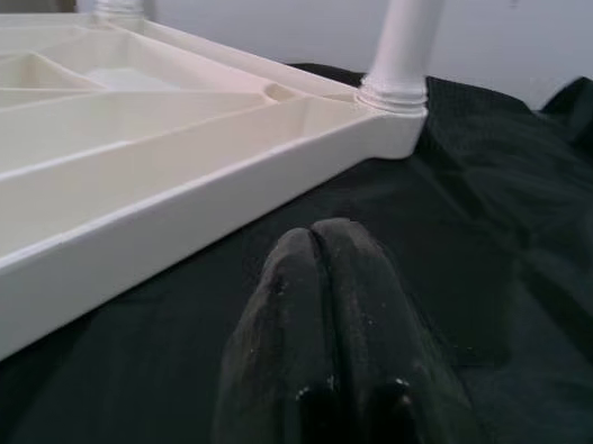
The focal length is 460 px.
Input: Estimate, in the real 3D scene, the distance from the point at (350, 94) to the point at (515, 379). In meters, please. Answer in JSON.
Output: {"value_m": 0.194}
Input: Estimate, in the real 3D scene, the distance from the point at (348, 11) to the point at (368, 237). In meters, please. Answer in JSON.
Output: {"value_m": 0.467}
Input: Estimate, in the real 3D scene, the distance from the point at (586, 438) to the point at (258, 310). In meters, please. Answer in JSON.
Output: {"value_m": 0.138}
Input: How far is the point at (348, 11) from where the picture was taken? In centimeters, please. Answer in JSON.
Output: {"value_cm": 49.2}
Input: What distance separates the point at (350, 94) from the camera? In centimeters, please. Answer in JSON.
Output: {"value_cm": 29.8}
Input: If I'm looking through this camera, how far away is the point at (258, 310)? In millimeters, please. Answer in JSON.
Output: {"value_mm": 73}
